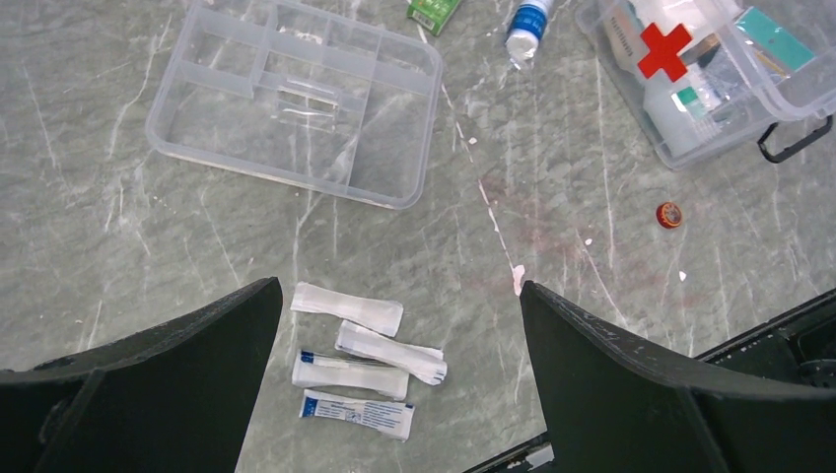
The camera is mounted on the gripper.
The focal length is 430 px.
(1) Which edge of the photo, right or left, is the small red cap at pixel (668, 212) farther from?
Solution: left
(2) If air were blown at the small red cap at pixel (668, 212) from the outside inward toward the photo's middle, which way would the small red cap at pixel (668, 212) be pushed, left or right?
Solution: left
